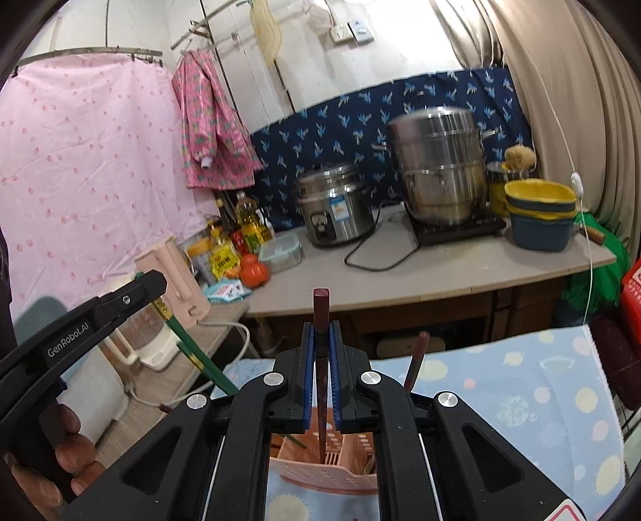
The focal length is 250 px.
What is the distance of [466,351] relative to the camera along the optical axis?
355mm

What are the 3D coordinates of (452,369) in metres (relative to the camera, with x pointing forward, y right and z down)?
(0.338, 0.210, 0.160)

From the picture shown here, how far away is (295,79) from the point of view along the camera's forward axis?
0.886m

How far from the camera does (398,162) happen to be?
628 mm

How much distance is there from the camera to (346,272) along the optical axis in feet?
2.224

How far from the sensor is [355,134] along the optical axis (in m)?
0.874

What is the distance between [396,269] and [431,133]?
0.361 metres

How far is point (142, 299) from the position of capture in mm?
121

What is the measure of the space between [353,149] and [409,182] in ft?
1.314

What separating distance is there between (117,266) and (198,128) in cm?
60.6

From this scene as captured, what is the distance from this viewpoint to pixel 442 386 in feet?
1.049

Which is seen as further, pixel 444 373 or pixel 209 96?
pixel 209 96

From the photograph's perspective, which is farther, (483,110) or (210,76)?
(210,76)

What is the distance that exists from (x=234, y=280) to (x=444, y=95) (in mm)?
1028

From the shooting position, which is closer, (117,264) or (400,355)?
(117,264)

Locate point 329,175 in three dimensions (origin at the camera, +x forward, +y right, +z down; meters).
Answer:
(0.741, 0.024, -0.296)

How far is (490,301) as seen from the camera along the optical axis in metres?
0.583
